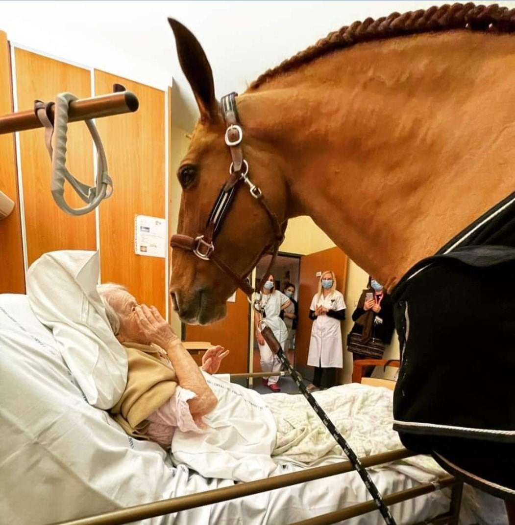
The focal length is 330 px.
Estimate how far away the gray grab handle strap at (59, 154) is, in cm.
43.2
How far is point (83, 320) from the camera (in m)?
0.793
